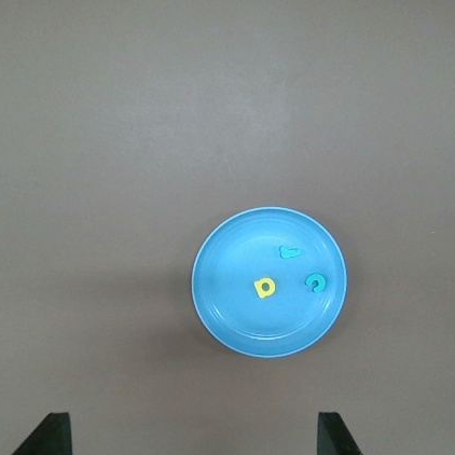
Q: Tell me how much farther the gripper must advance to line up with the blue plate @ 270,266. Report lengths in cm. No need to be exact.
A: 39
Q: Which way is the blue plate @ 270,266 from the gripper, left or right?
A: right
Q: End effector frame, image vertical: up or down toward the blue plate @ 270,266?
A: up
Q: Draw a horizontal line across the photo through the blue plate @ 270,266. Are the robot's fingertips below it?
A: yes
